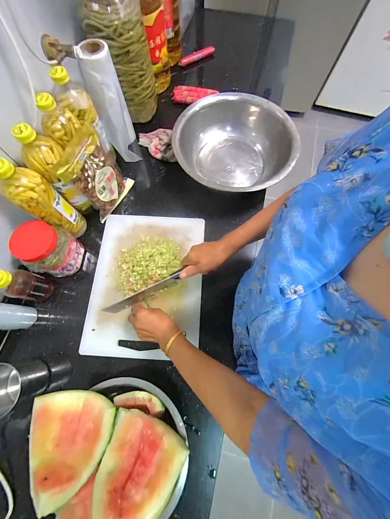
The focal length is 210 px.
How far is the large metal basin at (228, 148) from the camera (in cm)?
66.7
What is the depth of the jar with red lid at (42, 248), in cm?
53.7
